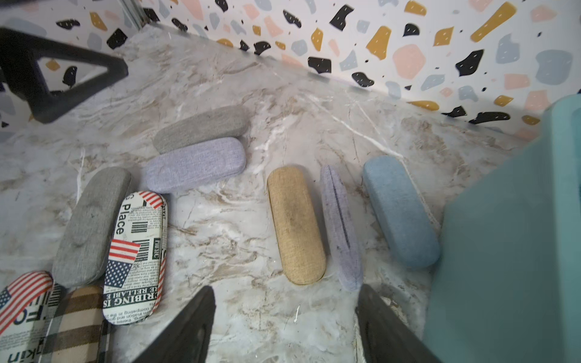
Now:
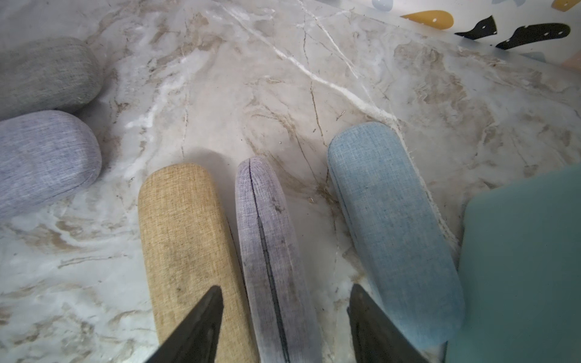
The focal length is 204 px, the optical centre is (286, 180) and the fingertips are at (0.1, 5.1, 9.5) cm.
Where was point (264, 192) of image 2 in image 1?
[336, 176]
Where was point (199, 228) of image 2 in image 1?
[299, 194]
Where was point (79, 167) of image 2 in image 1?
[241, 163]
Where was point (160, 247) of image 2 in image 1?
[281, 200]
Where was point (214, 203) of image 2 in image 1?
[305, 185]
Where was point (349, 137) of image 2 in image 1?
[375, 161]
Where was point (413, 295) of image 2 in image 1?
[409, 237]
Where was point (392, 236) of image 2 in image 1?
[398, 207]
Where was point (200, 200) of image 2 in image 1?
[299, 183]
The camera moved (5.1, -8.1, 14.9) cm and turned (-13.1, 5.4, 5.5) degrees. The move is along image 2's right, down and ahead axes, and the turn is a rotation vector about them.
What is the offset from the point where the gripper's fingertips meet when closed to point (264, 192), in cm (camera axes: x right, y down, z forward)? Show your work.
Match in image 1: (336, 176)
Lens distortion: small
Without the rotation = (336, 176) rotated by (13.1, -5.4, -5.5) degrees = (314, 125)
Shift in y = 125 − 192 = -67 px
Pixels from centre = 125 − 180 = -55 px
Depth = (focal length × move down − pixels from centre × move ahead) / shift = (204 × (-8.1) − (-55) × 14.9) / (-67) = (-1652.4 − (-819.5)) / (-67) = -832.9 / (-67) = 12.4 cm
Right of the camera = (x − centre x) × depth / focal length = (264 − 286) × 12.4 / 204 = -1.3 cm
Down from the camera = (y − centre y) × depth / focal length = (192 − 180) × 12.4 / 204 = 0.7 cm
From the fingertips = (right, down, depth) − fingertips = (-1.3, 0.7, 12.4) − (0.1, 5.1, 9.5) = (-1.4, -4.4, 2.9) cm
Between the fingers? no
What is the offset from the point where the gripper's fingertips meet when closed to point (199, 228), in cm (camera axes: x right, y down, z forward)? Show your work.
Match in image 1: (299, 194)
Lens distortion: small
Without the rotation = (299, 194) rotated by (13.1, -5.4, -5.5) degrees = (279, 147)
Shift in y = 147 − 228 = -81 px
Pixels from centre = 147 − 180 = -33 px
Depth = (focal length × move down − pixels from centre × move ahead) / shift = (204 × (-8.1) − (-33) × 14.9) / (-81) = (-1652.4 − (-491.7)) / (-81) = -1160.7 / (-81) = 14.3 cm
Right of the camera ≈ -6.1 cm
Down from the camera ≈ 3.1 cm
From the fingertips = (right, down, depth) − fingertips = (-6.1, 3.1, 14.3) − (0.1, 5.1, 9.5) = (-6.2, -2.0, 4.8) cm
Between the fingers? no
